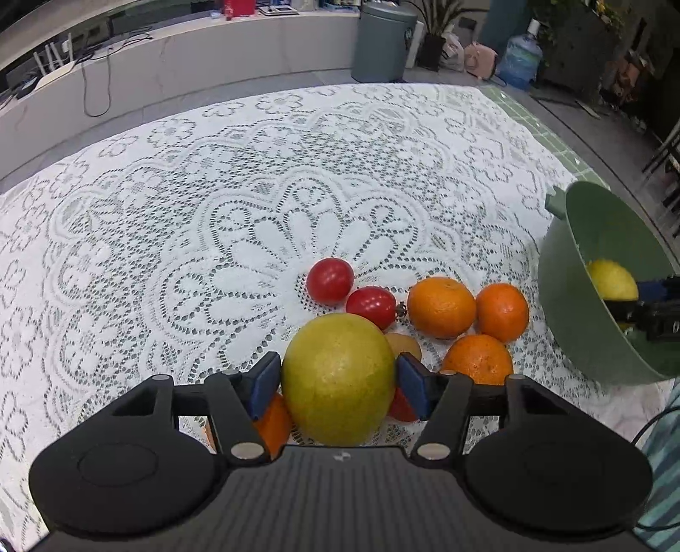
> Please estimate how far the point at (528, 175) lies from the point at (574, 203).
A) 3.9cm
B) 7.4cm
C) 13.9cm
C
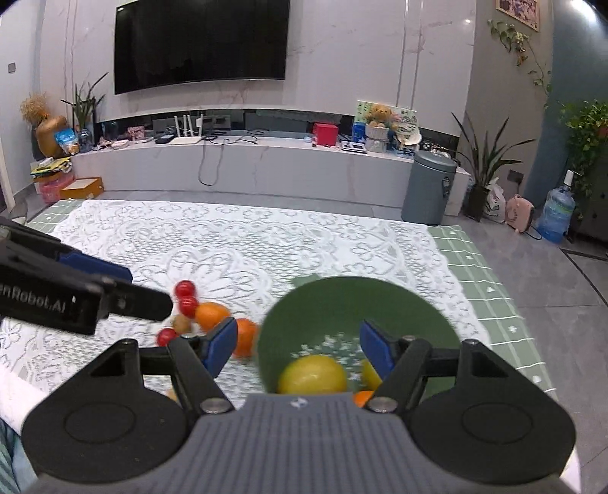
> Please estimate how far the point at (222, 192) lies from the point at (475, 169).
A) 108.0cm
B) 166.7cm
B
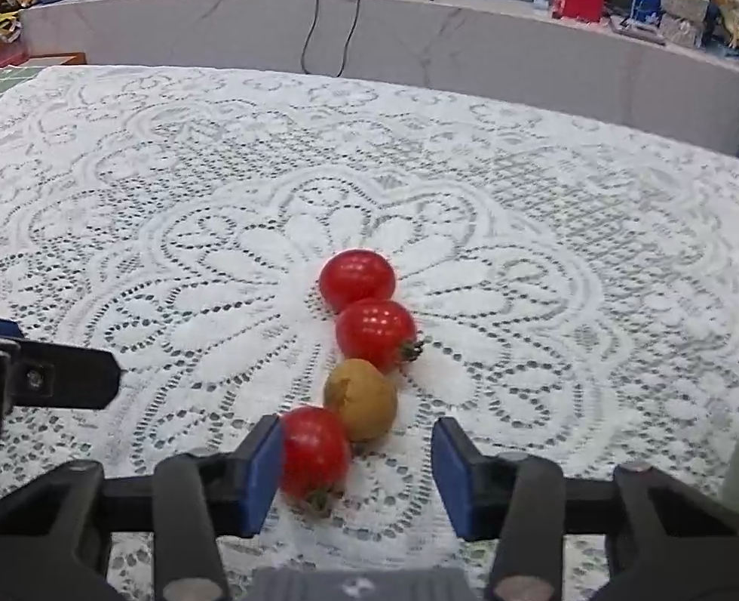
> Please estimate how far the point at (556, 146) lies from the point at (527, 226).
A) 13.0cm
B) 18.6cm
A
